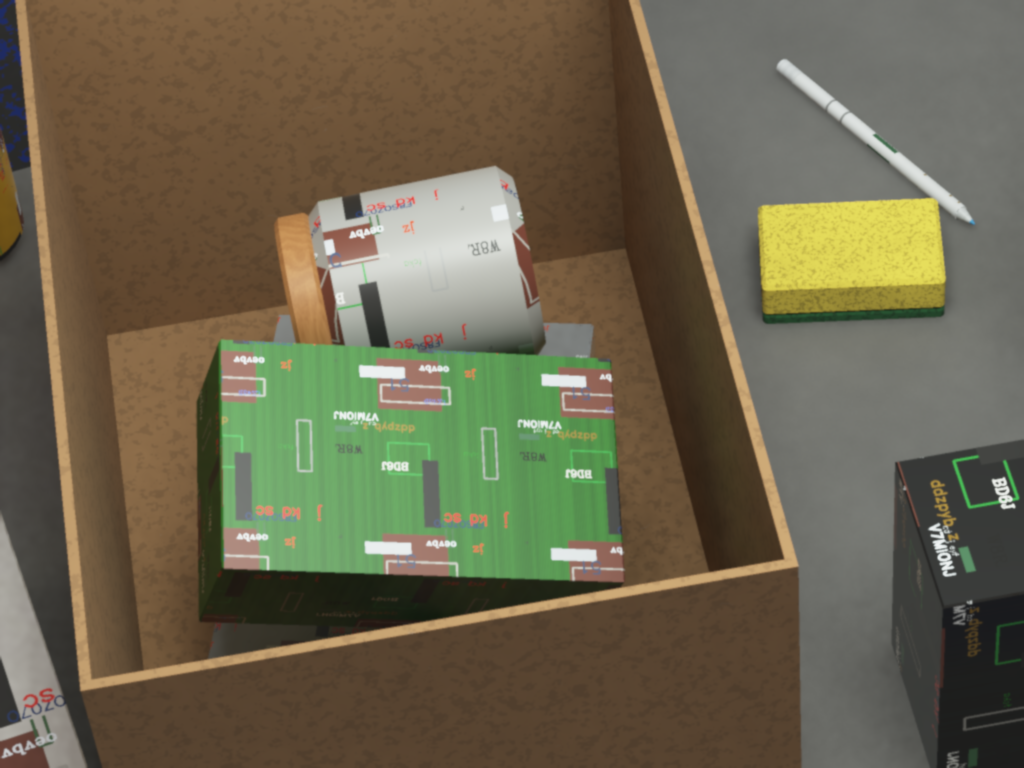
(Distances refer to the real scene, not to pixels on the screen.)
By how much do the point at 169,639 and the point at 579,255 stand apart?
28.7cm

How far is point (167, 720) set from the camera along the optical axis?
1.217m

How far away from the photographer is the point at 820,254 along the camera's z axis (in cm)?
157.7

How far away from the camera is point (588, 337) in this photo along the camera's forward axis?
1.562 m

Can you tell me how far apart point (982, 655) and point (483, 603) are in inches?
8.02

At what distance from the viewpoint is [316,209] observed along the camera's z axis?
4.662 ft

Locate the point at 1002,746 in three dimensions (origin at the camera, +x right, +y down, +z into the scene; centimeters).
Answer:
(20.3, 15.0, 139.1)

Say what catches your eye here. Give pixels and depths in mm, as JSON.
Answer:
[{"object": "sponge", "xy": [851, 261], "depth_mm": 1573}, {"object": "pen", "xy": [874, 141], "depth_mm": 1651}]

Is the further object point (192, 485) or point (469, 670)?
point (192, 485)

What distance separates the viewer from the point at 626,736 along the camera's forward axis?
1.270 metres

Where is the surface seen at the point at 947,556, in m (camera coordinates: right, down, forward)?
(0.172, 0.068, 1.330)

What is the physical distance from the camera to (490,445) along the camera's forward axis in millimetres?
1375

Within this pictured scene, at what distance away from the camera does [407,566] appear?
1346 mm

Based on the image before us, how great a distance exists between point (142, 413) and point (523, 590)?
27.9cm

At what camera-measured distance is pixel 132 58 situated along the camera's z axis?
148.2 centimetres

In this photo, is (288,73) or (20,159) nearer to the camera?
(288,73)

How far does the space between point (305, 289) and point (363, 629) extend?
15.9 cm
